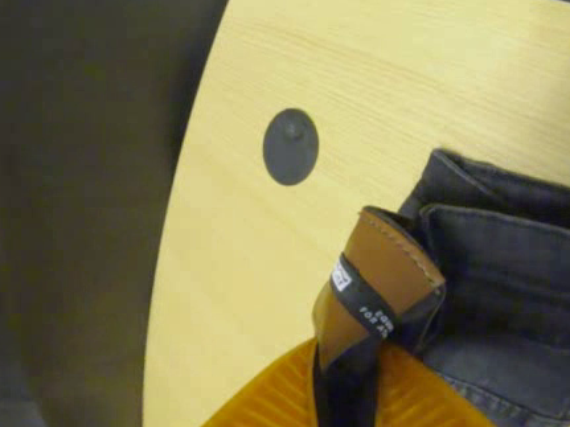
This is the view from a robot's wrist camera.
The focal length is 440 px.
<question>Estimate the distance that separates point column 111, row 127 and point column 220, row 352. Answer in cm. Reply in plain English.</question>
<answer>The Euclidean distance from point column 111, row 127 to point column 220, row 352 measures 25.9 centimetres.</answer>
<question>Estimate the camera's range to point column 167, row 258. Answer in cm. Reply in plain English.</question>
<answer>From the lens, point column 167, row 258 is about 45.4 centimetres away.</answer>
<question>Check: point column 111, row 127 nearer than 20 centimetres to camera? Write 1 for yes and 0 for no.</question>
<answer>0</answer>
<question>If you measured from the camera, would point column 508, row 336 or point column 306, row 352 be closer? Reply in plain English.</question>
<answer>Between point column 508, row 336 and point column 306, row 352, the lens is nearest to point column 306, row 352.</answer>
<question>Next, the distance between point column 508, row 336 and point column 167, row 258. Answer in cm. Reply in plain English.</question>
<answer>The Euclidean distance from point column 508, row 336 to point column 167, row 258 measures 36.0 centimetres.</answer>
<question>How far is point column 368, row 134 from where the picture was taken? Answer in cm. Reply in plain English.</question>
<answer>The distance between the lens and point column 368, row 134 is 25.0 centimetres.</answer>
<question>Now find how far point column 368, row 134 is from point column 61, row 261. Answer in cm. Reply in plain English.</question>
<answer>The segment joining point column 61, row 261 and point column 368, row 134 has a length of 33.4 centimetres.</answer>
